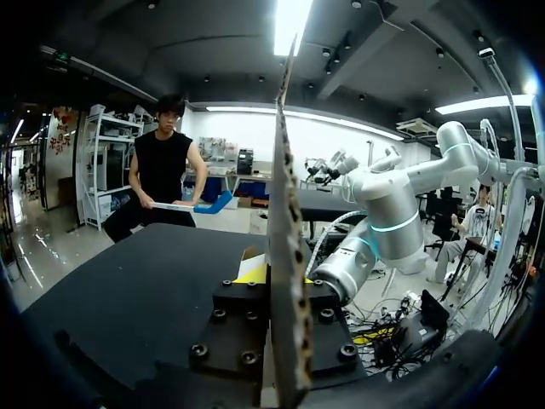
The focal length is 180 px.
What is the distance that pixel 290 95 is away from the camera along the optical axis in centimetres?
417.2

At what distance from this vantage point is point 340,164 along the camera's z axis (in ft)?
4.640

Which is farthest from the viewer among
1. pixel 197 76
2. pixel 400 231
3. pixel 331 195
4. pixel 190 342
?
pixel 197 76

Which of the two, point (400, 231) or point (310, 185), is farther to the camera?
point (310, 185)

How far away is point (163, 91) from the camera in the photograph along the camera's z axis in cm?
318.4

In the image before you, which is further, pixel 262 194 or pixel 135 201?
pixel 262 194

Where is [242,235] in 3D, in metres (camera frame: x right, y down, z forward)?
(-0.124, 0.139, 0.687)

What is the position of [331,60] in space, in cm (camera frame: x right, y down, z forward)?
(113.0, -274.6, 261.1)

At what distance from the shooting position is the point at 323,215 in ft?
4.276

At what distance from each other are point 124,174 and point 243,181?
2.867m

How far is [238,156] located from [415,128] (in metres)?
4.986

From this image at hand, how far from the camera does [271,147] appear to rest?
15.879 ft

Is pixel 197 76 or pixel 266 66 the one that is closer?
pixel 266 66

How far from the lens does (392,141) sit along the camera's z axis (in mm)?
4995

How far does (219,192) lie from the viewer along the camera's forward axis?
4476mm

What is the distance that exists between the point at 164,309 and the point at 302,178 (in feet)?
15.949

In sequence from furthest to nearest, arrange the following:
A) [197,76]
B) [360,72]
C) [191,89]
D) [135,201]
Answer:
[191,89] > [197,76] > [360,72] > [135,201]

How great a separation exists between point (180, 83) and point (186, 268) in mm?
5289

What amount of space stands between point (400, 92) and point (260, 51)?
11.397 feet

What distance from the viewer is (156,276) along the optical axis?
343 mm

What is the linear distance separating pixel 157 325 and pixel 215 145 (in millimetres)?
5120

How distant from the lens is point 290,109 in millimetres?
4301

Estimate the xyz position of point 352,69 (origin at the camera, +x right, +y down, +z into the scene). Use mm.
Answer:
(1396, -2337, 2373)
